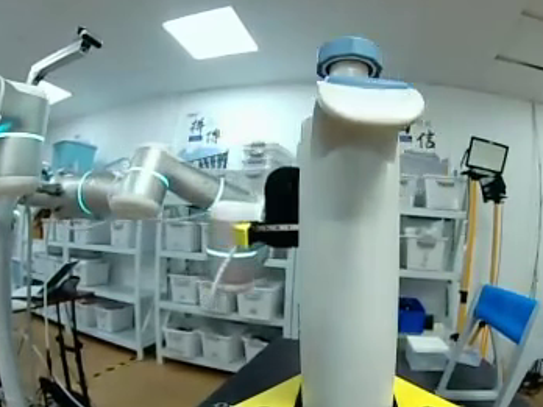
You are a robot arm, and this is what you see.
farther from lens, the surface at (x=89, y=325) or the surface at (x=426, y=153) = the surface at (x=89, y=325)
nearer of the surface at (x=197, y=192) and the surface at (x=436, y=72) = the surface at (x=197, y=192)
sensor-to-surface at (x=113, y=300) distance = 3.20 m
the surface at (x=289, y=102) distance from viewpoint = 3.03 m
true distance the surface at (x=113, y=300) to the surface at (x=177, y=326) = 1.00 m
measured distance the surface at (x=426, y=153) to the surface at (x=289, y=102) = 1.34 m
